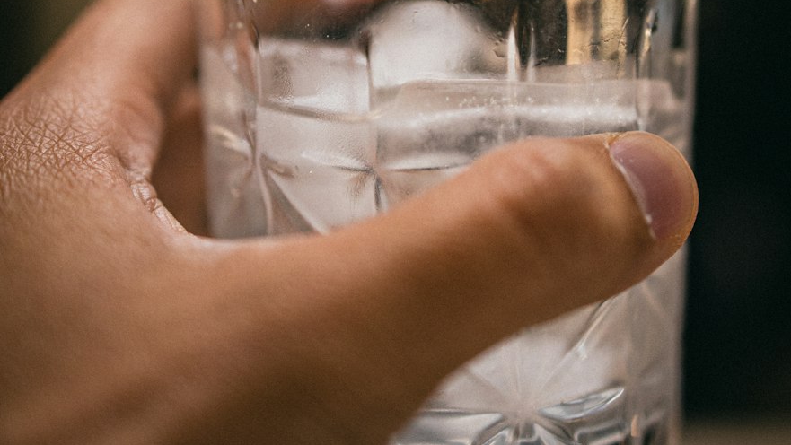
what is distance of the clear glass tumbler to the camera
(Unit: cm) Just the number.
=> 24.1
what is distance of the ice cube at <425, 43> to the camera
(Unit: cm) Just the number.
=> 23.8
Checking: how far is the clear glass tumbler at <421, 123> from the ice cube at <425, 43> in cm? Just the number.
=> 1.3
